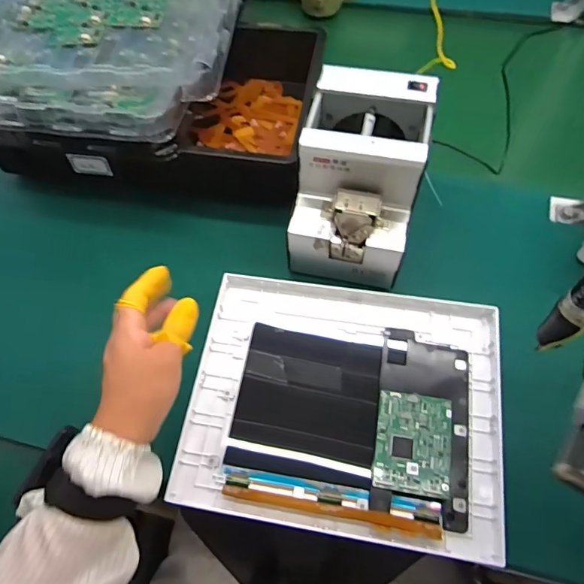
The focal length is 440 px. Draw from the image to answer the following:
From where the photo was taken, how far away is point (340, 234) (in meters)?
0.479

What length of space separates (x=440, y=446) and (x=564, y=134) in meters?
0.743

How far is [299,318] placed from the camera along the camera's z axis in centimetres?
51.0

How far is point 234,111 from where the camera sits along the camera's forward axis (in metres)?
0.694

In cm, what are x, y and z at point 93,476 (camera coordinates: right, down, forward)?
(-13.9, 13.0, 29.5)

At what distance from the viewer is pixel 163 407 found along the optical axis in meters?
0.344

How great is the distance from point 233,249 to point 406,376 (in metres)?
0.364

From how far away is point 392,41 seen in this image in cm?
86.0

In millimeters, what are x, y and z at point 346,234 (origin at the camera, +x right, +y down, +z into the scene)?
(57, -58, 477)

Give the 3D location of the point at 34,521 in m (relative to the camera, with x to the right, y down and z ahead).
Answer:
(-0.188, 0.168, 0.302)

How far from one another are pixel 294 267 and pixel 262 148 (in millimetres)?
213

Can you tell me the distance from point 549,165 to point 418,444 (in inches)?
28.74

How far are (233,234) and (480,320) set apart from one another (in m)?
0.401

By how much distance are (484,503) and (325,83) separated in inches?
17.70

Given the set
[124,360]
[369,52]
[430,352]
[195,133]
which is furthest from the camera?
[369,52]

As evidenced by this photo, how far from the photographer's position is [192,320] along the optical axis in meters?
0.373

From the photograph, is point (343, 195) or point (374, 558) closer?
point (343, 195)

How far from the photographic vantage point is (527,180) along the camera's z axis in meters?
0.929

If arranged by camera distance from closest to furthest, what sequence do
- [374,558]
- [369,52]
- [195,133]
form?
[374,558]
[195,133]
[369,52]

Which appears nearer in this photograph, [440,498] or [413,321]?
[440,498]

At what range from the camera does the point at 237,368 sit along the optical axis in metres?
0.473

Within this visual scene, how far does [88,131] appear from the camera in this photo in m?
0.511

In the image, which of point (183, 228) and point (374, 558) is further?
point (183, 228)
